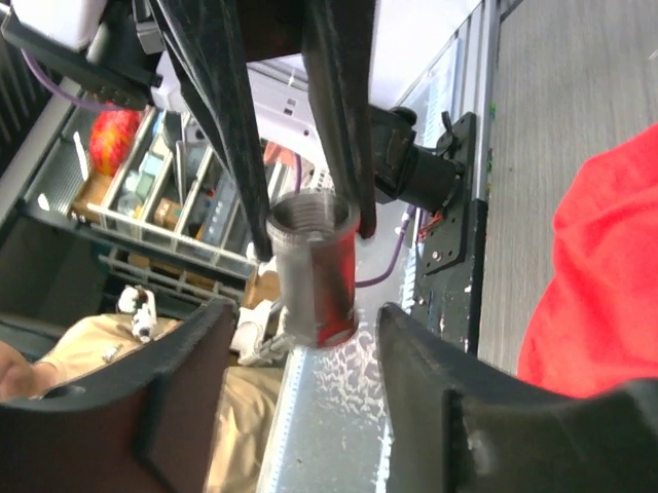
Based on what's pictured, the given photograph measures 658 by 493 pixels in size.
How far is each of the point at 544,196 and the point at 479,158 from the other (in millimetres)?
131

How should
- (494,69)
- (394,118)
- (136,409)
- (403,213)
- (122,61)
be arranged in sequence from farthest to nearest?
(403,213) → (494,69) → (394,118) → (122,61) → (136,409)

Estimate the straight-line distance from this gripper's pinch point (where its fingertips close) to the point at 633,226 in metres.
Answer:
0.21

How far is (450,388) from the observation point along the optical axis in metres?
0.07

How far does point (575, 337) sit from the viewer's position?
268 mm

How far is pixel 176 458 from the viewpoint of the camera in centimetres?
8.7

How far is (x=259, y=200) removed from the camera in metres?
0.12

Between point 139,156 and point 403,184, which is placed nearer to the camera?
point 403,184

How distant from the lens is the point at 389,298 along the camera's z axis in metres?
0.59

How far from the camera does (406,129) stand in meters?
0.47

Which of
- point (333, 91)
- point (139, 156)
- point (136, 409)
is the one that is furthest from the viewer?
point (139, 156)

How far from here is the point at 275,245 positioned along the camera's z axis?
0.395ft

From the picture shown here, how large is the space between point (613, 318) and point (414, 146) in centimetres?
29.3

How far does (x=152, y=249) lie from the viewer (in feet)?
12.31

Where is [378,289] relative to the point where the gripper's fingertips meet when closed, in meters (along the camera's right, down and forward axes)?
(0.079, 0.040, 0.477)

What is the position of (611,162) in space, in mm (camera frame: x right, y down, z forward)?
(184, -55, 297)

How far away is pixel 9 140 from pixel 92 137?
669mm

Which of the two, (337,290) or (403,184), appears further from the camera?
(403,184)

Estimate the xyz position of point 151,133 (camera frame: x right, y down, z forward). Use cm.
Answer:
(-151.4, -96.9, 372.9)

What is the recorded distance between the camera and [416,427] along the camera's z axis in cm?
9.2

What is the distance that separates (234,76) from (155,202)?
3.89m

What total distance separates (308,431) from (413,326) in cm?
64.1

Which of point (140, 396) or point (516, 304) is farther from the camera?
point (516, 304)

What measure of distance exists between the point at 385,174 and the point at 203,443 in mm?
390

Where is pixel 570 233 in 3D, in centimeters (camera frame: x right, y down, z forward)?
(15.4, -0.8, 28.9)

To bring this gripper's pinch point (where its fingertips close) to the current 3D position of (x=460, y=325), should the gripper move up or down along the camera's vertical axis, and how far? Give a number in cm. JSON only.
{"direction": "down", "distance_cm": 5.5}

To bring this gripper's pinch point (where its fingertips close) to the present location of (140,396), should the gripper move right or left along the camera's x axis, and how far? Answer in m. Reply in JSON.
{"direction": "left", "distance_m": 0.021}
